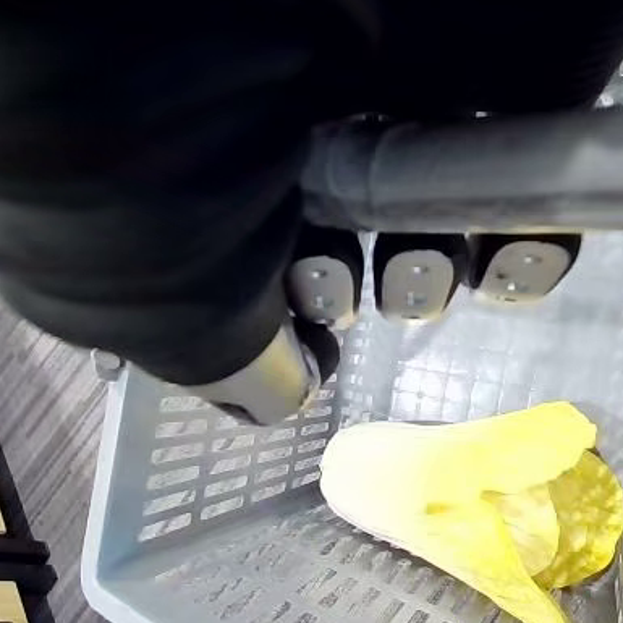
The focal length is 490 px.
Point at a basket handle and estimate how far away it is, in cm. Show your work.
Pixel: (594, 156)
Endpoints: (578, 113), (579, 229)
Apparent span = sqrt((579 - 578)**2 + (229 - 113)**2) = 116 px
Physical span ~ 1.3 cm
Depth = focal length * physical span / apparent span = 490 * 1.3 / 116 = 5.5 cm
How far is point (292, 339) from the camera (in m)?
0.092
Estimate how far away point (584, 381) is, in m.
0.307
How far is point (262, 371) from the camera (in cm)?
8.7
